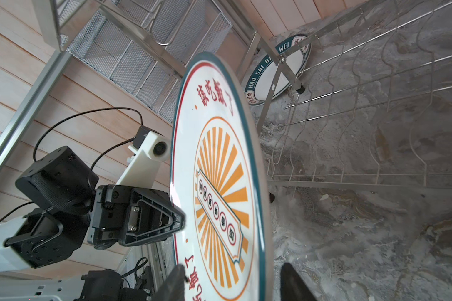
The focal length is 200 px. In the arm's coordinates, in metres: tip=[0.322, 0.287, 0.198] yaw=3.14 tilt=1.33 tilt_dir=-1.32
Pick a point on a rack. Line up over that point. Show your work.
Rack: at (401, 117)
Going straight down, the gripper lands at: (243, 278)
Error right in the picture ≈ 0.122 m
Error up in the picture ≈ 0.187 m
Picture right, in the arm's axes = (cos(yaw), sin(yaw)) = (cos(3.14), sin(3.14)) = (-1.000, 0.002)
Picture up, in the arm's axes = (-sin(yaw), cos(yaw)) = (-0.002, -1.000)
Move = error right · picture right + error up · picture up = 0.122 · (-1.000, 0.002) + 0.187 · (-0.002, -1.000) = (-0.122, -0.187) m
Target = tip + move = (0.322, 0.287) + (-0.122, -0.187) = (0.200, 0.100) m
Distance to move = √((-0.122)² + (-0.187)²) = 0.223 m
Lined up to begin with (within 0.02 m)? 0.223 ≥ 0.02, so no
